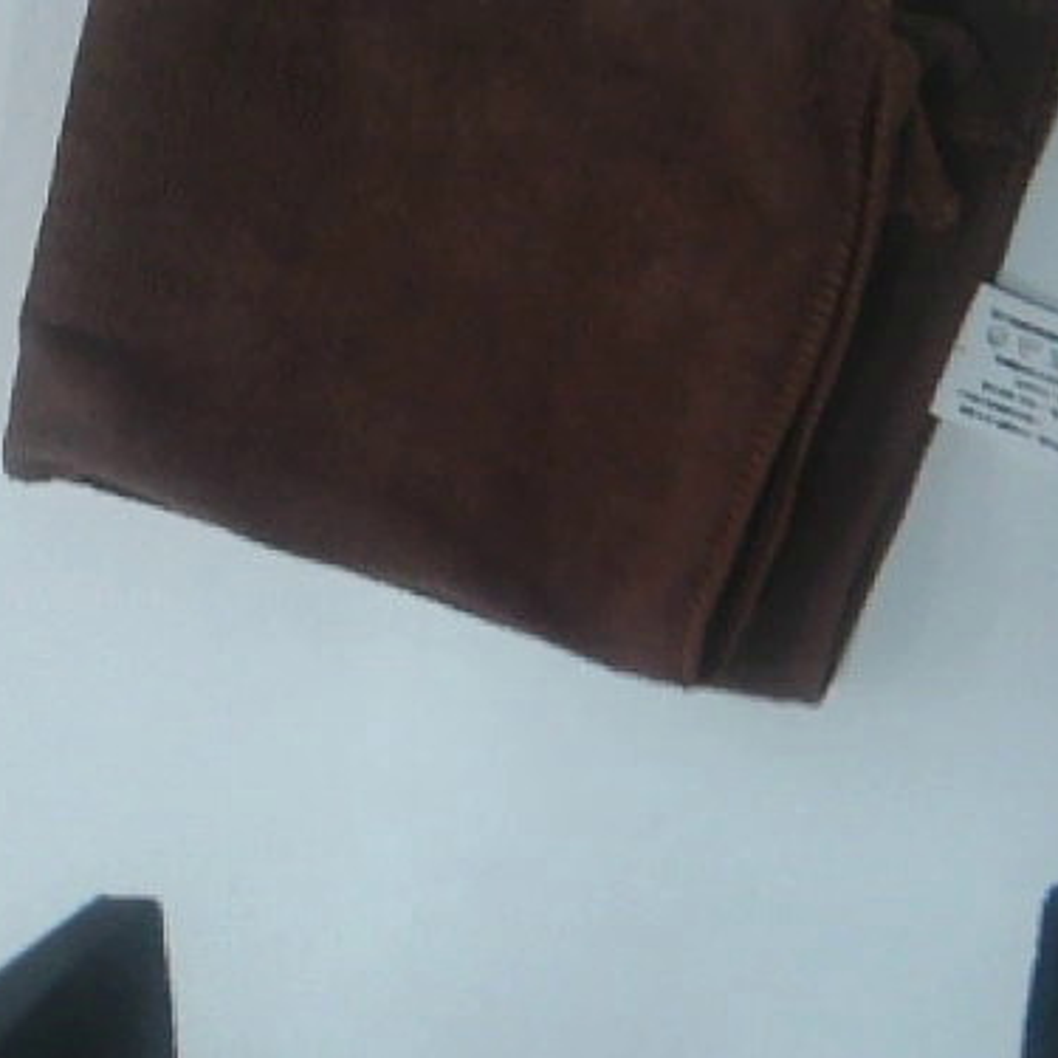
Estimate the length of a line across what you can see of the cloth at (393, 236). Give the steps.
True size: about 17.0 cm
Opposite edges: (57, 163), (945, 356)
Size in pixels = sqrt((945 - 57)^2 + (356 - 163)^2) = 909 px
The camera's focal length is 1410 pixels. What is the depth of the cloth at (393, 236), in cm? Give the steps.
Depth = focal length * true size / size in pixels = 1410 * 17.0 / 909 = 26.4 cm
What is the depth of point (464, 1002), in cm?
30.0
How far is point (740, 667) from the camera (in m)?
0.27
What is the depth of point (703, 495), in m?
0.27
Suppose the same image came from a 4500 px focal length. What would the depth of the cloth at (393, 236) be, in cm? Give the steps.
Depth = focal length * true size / size in pixels = 4500 * 17.0 / 909 = 84.2 cm
